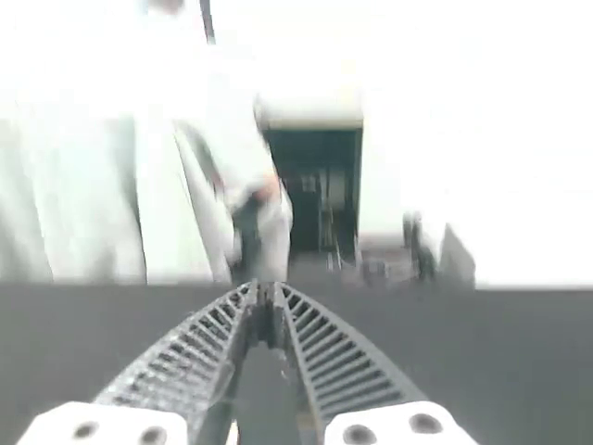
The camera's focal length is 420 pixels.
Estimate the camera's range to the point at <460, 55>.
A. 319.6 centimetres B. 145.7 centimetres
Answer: B
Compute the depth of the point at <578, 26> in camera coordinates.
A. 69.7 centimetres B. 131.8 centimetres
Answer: B
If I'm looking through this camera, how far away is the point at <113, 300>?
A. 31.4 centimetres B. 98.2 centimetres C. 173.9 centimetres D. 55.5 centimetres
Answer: D
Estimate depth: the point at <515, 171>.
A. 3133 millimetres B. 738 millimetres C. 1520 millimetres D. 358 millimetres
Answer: C
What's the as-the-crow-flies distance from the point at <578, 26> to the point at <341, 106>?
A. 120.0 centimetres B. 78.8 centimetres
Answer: B
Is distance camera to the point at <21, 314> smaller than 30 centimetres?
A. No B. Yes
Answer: A
